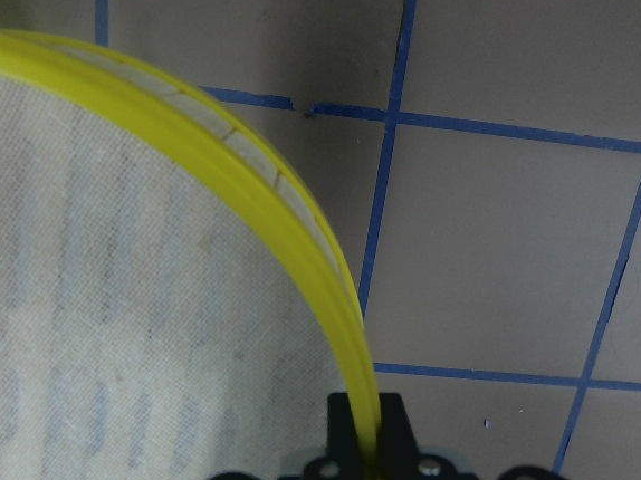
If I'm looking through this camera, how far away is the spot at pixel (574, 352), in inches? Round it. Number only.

20

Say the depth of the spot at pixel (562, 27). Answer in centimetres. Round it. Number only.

41

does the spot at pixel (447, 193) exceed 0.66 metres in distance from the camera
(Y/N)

N

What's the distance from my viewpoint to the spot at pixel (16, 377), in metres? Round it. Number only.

0.16

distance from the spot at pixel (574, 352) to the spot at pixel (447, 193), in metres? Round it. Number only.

0.21

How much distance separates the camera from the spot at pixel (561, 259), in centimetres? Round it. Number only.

48

